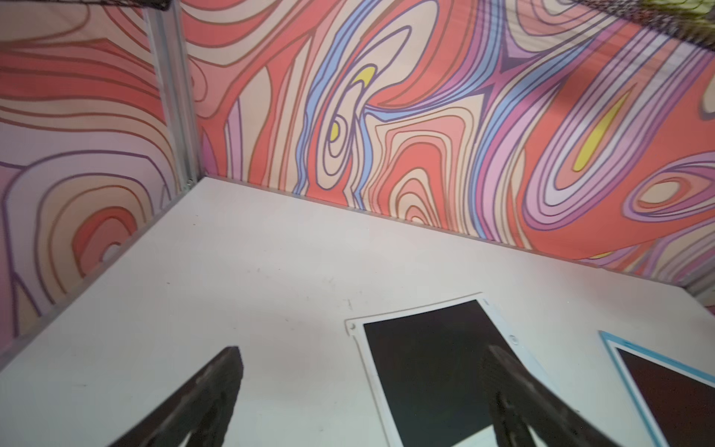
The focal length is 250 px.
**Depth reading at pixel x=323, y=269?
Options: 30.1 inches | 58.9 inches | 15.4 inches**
15.4 inches

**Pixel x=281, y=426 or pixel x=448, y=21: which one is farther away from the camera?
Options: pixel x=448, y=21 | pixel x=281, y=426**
pixel x=448, y=21

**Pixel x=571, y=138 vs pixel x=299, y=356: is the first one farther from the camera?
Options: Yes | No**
Yes

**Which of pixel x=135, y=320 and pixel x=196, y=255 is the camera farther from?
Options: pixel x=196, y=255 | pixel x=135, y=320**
pixel x=196, y=255

